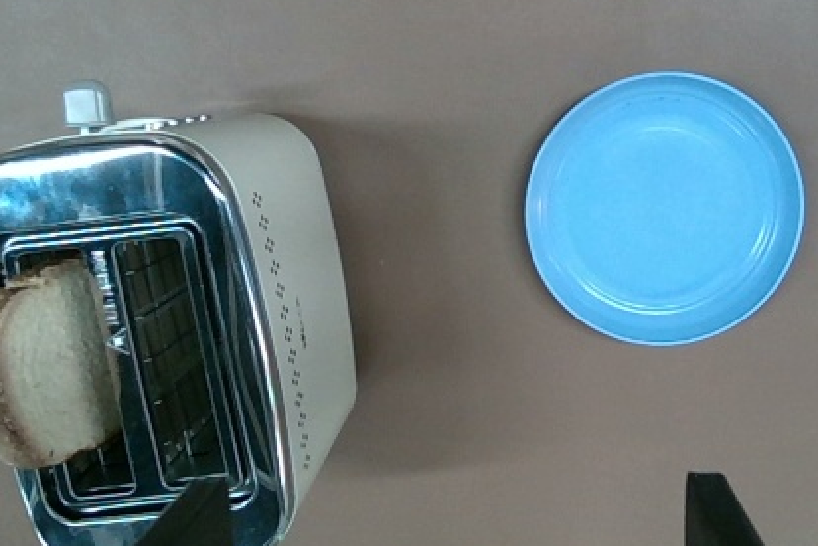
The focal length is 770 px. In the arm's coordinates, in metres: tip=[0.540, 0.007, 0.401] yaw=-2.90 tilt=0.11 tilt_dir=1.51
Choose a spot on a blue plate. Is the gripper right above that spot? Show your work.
Blue plate: pixel (666, 186)
Going straight down, the gripper lands at: (515, 180)
Error right in the image ≈ 0.110 m
Error up in the image ≈ -0.005 m
Image right, in the arm's axes = (cos(yaw), sin(yaw)) = (cos(-2.90), sin(-2.90)) = (-0.971, -0.239)
Image up, in the arm's axes = (-sin(yaw), cos(yaw)) = (0.239, -0.971)
Move = error right × image right + error up × image up = 0.110 × (-0.971, -0.239) + (-0.005) × (0.239, -0.971) = (-0.108, -0.021) m
New position = tip + move = (0.540, 0.007) + (-0.108, -0.021) = (0.432, -0.014) m
Length of the move = √((-0.108)² + (-0.021)²) = 0.110 m
Lined up (within 0.02 m)? 0.110 ≥ 0.02, so no
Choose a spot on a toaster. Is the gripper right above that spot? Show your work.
Toaster: pixel (196, 216)
Going straight down, the gripper lands at: (515, 180)
Error right in the image ≈ -0.156 m
Error up in the image ≈ 0.013 m, after correcting for the viewing angle (in raw pixels, the point is below the landing spot)
Image right, in the arm's axes = (cos(yaw), sin(yaw)) = (cos(-2.90), sin(-2.90)) = (-0.971, -0.239)
Image up, in the arm's axes = (-sin(yaw), cos(yaw)) = (0.239, -0.971)
Move = error right × image right + error up × image up = -0.156 × (-0.971, -0.239) + 0.013 × (0.239, -0.971) = (0.155, 0.025) m
New position = tip + move = (0.540, 0.007) + (0.155, 0.025) = (0.695, 0.032) m
Length of the move = √(0.155² + 0.025²) = 0.157 m
Lined up (within 0.02 m)? 0.157 ≥ 0.02, so no
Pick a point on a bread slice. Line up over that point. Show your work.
Bread slice: pixel (42, 388)
Going straight down, the gripper lands at: (515, 180)
Error right in the image ≈ -0.231 m
Error up in the image ≈ -0.068 m
Image right, in the arm's axes = (cos(yaw), sin(yaw)) = (cos(-2.90), sin(-2.90)) = (-0.971, -0.239)
Image up, in the arm's axes = (-sin(yaw), cos(yaw)) = (0.239, -0.971)
Move = error right × image right + error up × image up = -0.231 × (-0.971, -0.239) + (-0.068) × (0.239, -0.971) = (0.208, 0.121) m
New position = tip + move = (0.540, 0.007) + (0.208, 0.121) = (0.748, 0.128) m
Length of the move = √(0.208² + 0.121²) = 0.241 m
Lined up before moving (within 0.02 m)? 0.241 ≥ 0.02, so no
